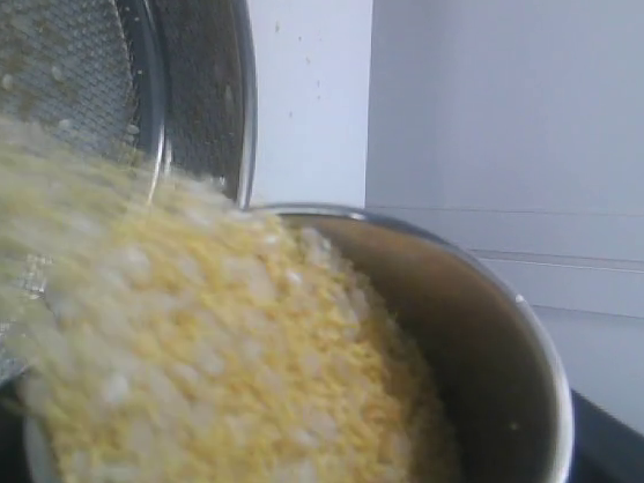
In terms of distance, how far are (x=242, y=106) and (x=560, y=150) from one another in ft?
2.301

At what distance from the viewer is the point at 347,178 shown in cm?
41.1

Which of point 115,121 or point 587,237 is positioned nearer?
point 115,121

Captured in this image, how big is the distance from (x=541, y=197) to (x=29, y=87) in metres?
0.764

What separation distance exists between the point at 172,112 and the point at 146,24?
0.036 m

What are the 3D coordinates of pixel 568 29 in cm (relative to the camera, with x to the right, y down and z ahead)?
(34.1, -29.5, 80.0)

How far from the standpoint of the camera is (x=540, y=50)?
82.3 centimetres

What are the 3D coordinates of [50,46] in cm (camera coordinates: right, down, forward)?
(-9.8, -7.0, 20.4)

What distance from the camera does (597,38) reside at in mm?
781

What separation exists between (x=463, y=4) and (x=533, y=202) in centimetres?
32.2

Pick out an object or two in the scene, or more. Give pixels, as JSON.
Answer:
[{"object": "steel cup", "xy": [527, 381]}, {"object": "grains", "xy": [243, 381]}]

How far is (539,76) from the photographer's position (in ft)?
2.714

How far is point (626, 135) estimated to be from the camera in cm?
77.1

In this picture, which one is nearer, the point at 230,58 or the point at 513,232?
the point at 230,58

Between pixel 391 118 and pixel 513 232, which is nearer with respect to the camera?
pixel 513 232

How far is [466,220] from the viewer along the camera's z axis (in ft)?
2.948

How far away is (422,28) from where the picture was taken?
91.4 centimetres

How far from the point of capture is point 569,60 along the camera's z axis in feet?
2.635
